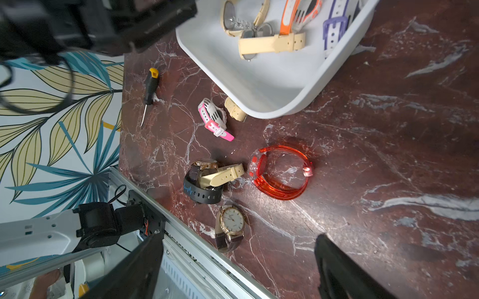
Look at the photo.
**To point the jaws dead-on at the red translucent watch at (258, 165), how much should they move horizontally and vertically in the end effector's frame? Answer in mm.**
You'd move 27 millimeters right and 27 millimeters down.

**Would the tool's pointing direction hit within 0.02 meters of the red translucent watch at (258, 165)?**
No

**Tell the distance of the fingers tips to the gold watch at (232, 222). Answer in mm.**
That's about 164 millimeters.

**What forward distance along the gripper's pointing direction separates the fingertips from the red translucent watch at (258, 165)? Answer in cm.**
Around 11.9 centimeters forward.

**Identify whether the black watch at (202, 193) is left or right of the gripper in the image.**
Hmm, left.

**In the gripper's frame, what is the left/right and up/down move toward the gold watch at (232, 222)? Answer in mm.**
The gripper should go 6 millimeters left and 118 millimeters down.

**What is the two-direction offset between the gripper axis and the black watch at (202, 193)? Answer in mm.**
Shift 49 millimeters left and 77 millimeters down.

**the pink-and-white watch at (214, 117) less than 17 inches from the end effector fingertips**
Yes

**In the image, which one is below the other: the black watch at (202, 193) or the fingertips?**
In the image, the fingertips are below the black watch at (202, 193).

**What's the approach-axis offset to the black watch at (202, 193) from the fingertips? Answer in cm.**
Roughly 12.7 centimeters ahead of the tips.

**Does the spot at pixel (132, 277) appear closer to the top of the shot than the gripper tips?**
No.

